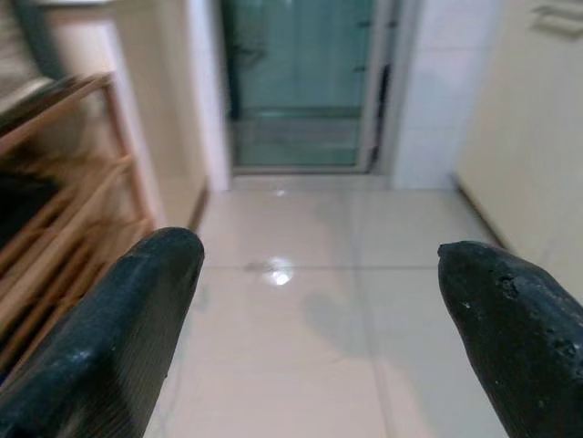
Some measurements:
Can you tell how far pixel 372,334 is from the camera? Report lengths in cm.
92.7 cm or so.

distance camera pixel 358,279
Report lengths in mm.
Somewhere near 1072 mm.

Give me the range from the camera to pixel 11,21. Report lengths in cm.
The depth is 53.8 cm.

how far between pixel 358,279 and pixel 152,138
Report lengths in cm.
~67.9 cm

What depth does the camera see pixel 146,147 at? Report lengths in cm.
About 89.2 cm from the camera.

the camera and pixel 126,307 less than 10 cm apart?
yes

